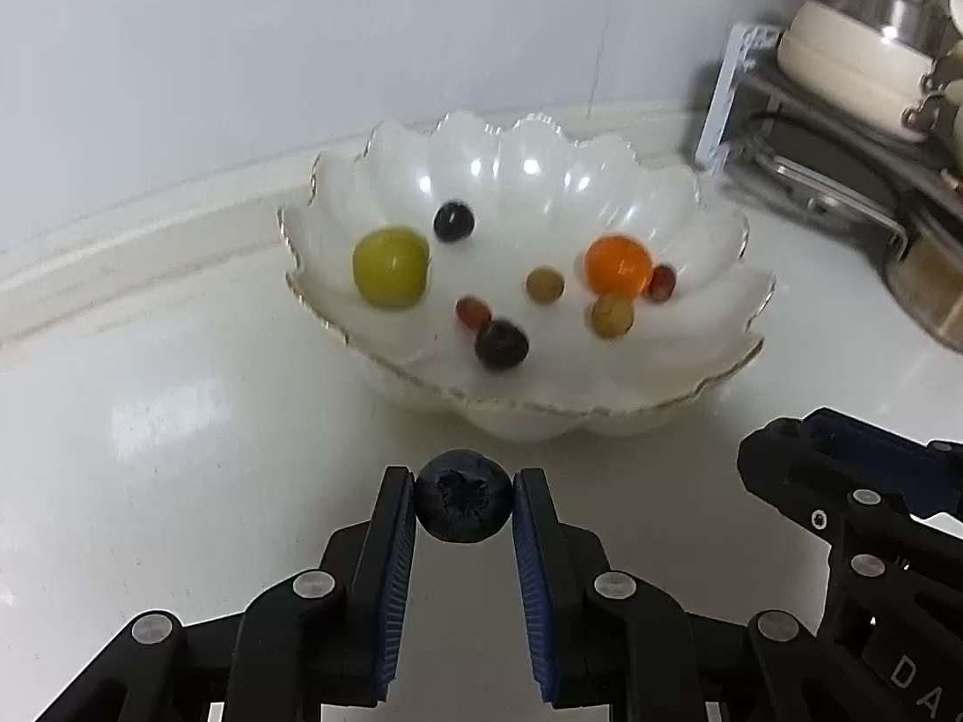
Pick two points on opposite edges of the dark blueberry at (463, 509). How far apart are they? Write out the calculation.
Real span ≈ 2.1 cm
Opposite edges: (463, 450), (463, 542)
Span in pixels = 542 - 450 = 92 px
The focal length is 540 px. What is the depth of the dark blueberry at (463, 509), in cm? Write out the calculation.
Depth = focal length · real span / span in pixels = 540 · 2.1 / 92 = 12.3 cm
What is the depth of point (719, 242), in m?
0.323
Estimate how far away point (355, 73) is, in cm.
33.7
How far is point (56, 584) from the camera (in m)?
0.193
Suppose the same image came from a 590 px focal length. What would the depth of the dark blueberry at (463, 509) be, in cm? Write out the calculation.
Depth = focal length · real span / span in pixels = 590 · 2.1 / 92 = 13.5 cm
